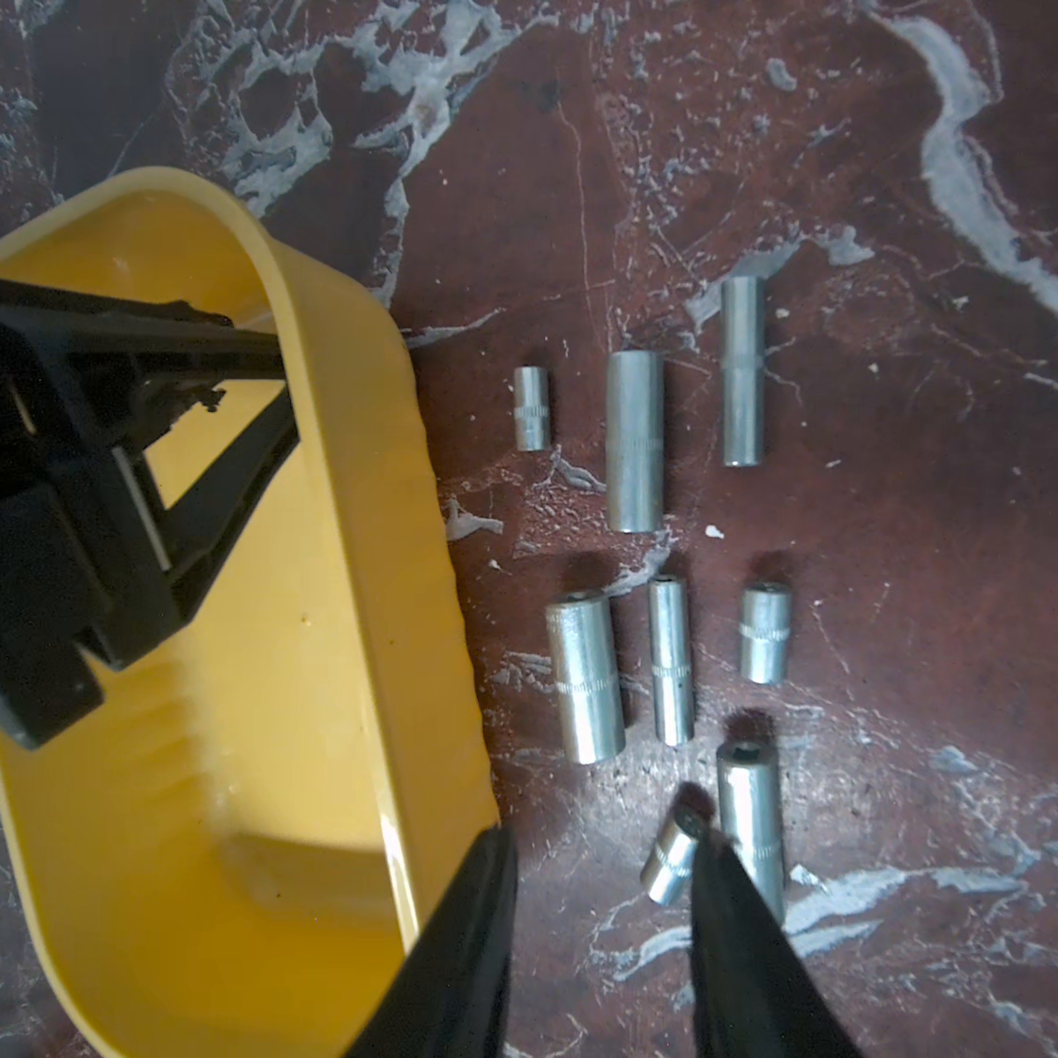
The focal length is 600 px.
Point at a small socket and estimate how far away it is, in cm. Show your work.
Pixel: (765, 607)
Edges: (760, 684), (768, 583)
Size in the image = sqrt((768 - 760)^2 + (684 - 583)^2) = 101 px
Real size: about 2.7 cm
Depth = focal length * real size / size in the image = 600 * 2.7 / 101 = 16.0 cm
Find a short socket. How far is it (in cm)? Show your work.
Pixel: (577, 619)
Edges: (574, 593), (597, 760)
Size in the image = sqrt((597 - 574)^2 + (760 - 593)^2) = 169 px
Real size: about 4.9 cm
Depth = focal length * real size / size in the image = 600 * 4.9 / 169 = 17.4 cm
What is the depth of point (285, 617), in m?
0.233
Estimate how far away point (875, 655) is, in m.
0.169
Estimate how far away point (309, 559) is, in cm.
22.7
